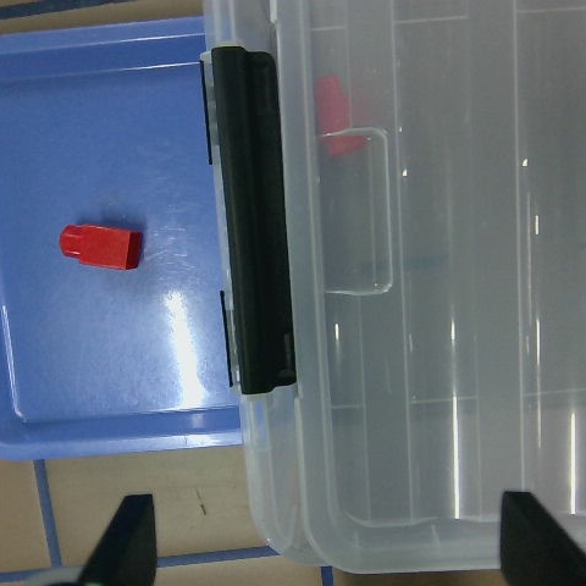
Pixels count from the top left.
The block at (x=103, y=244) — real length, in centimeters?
6 cm end to end.
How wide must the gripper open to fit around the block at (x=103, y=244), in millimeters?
It's about 32 mm across.
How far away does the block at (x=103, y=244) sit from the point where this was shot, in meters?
Around 0.43 m.
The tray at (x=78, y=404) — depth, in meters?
The tray at (x=78, y=404) sits about 0.48 m away.
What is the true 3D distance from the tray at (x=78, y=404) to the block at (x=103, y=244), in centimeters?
The distance is about 14 cm.
